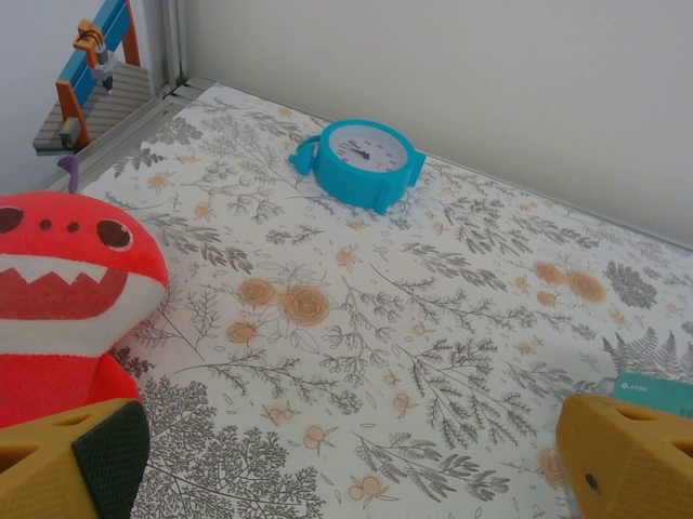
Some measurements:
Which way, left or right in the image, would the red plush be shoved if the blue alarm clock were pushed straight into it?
Left.
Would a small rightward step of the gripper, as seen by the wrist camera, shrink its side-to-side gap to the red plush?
No.
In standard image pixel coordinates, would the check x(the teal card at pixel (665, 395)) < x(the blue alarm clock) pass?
No.
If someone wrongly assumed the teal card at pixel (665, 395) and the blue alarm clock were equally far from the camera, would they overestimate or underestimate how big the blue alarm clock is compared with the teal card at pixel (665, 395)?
Underestimate.
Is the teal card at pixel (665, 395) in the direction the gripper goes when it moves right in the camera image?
Yes.
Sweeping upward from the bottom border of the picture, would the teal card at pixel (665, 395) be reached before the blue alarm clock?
Yes.
